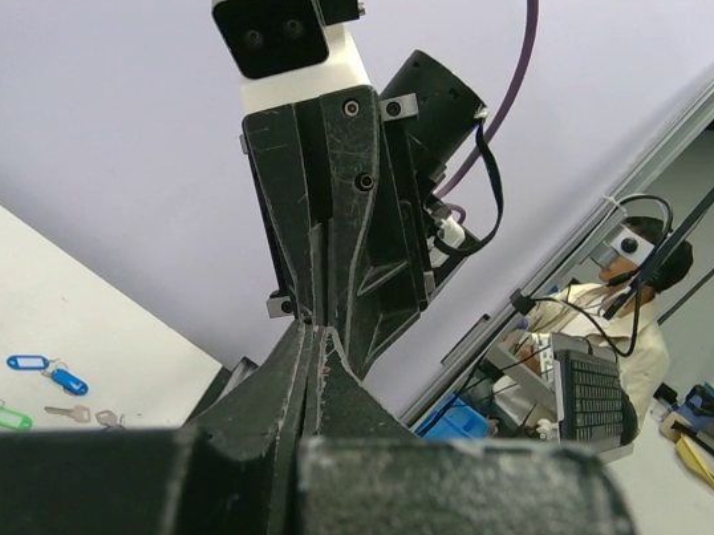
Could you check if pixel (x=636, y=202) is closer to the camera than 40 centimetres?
no
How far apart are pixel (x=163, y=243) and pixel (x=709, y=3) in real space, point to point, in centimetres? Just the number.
89.7
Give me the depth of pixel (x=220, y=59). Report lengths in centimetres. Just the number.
80.8
